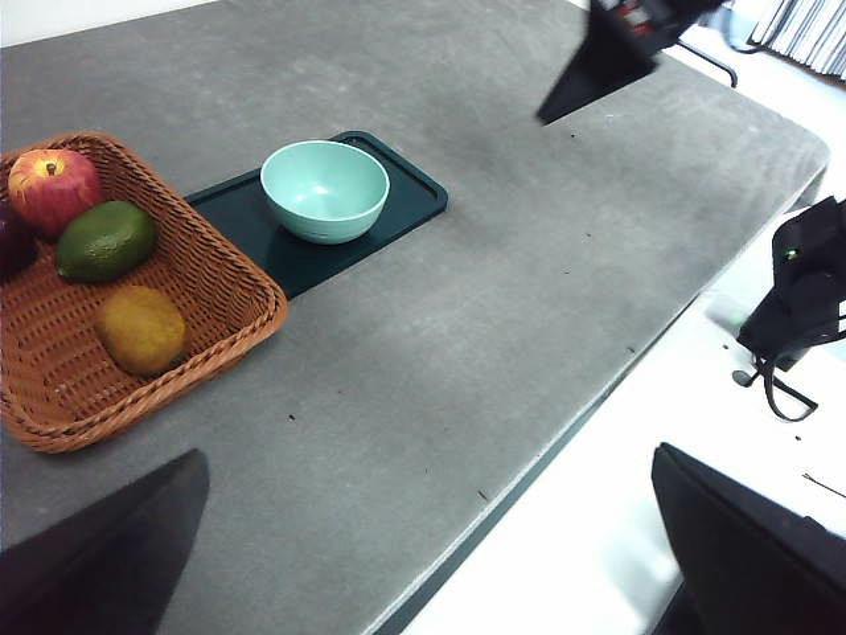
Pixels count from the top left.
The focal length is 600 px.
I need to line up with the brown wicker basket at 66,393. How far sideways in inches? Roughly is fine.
11 inches to the left

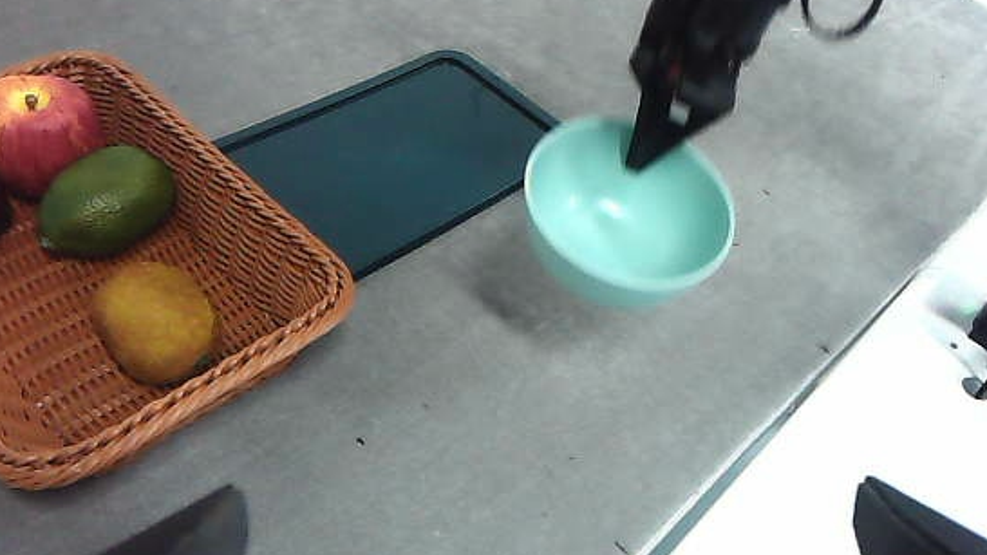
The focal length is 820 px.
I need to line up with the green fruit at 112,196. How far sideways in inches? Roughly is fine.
10 inches to the left

